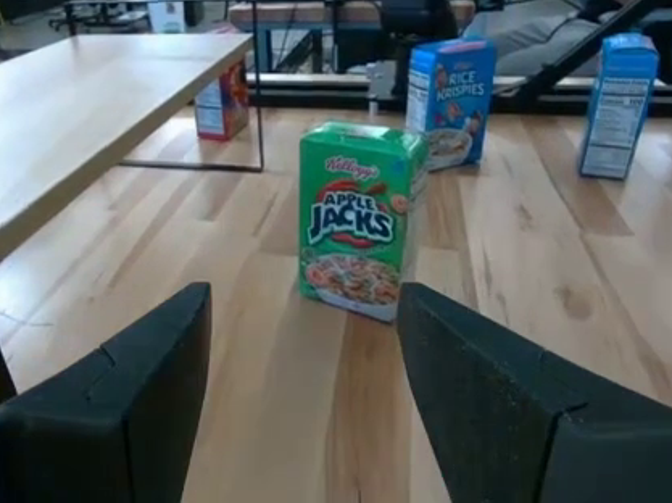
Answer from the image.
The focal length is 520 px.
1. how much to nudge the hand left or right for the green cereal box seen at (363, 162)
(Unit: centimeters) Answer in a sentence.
The arm's lateral step to align the jaws with the green cereal box seen at (363, 162) is 4.7 cm right.
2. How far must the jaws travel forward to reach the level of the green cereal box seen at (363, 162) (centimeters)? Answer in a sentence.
To be level with the green cereal box seen at (363, 162), the gripper must still advance 20.3 cm.
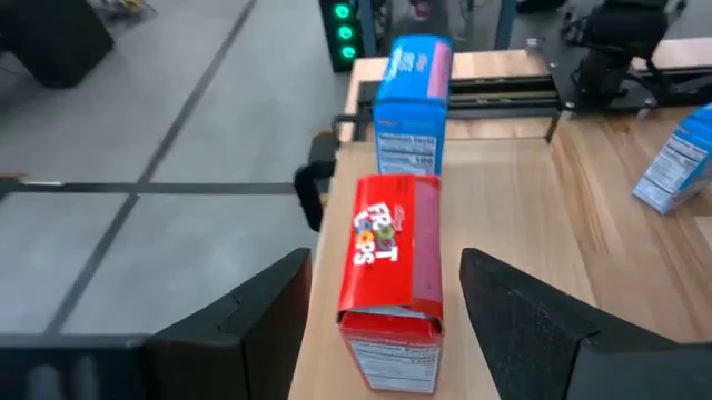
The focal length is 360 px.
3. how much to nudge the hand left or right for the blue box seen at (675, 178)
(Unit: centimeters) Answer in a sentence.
The arm's lateral step to align the jaws with the blue box seen at (675, 178) is 34.2 cm right.
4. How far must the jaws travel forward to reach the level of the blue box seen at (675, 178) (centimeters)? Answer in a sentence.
To be level with the blue box seen at (675, 178), the gripper must still advance 28.7 cm.
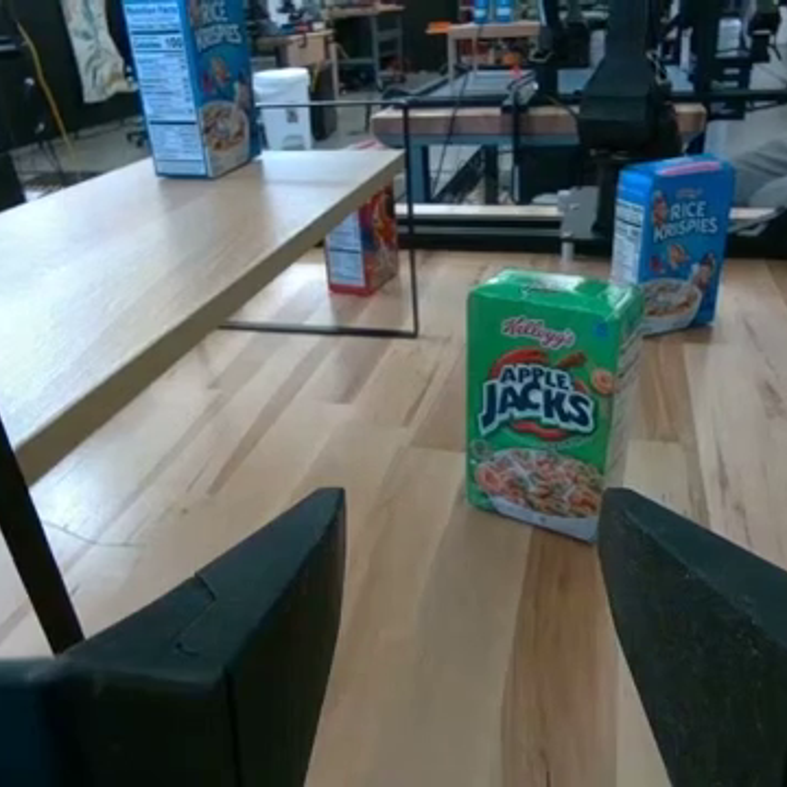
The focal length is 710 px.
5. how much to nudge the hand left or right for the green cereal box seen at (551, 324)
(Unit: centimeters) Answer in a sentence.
The arm's lateral step to align the jaws with the green cereal box seen at (551, 324) is 4.7 cm right.
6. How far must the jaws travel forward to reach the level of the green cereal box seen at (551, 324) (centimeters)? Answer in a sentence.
To be level with the green cereal box seen at (551, 324), the gripper must still advance 20.3 cm.
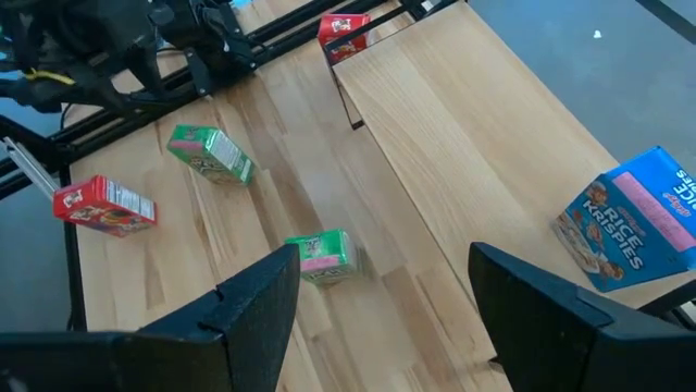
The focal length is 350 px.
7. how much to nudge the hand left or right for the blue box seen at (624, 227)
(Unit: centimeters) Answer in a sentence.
The arm's lateral step to align the jaws with the blue box seen at (624, 227) is 16.9 cm right.
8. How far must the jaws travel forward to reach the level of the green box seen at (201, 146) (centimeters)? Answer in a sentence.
To be level with the green box seen at (201, 146), the gripper must still advance 38.0 cm.
